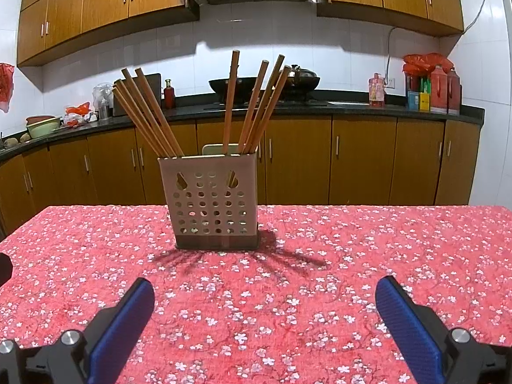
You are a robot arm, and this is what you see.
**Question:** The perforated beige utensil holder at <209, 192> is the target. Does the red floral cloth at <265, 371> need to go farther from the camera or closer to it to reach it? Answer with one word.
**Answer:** Farther.

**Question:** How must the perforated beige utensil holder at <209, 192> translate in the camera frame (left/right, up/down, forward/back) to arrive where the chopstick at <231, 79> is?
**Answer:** Right: 3.9 centimeters, up: 11.5 centimeters, back: 9.5 centimeters.

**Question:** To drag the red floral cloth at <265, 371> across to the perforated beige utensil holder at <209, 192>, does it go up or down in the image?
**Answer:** Up.

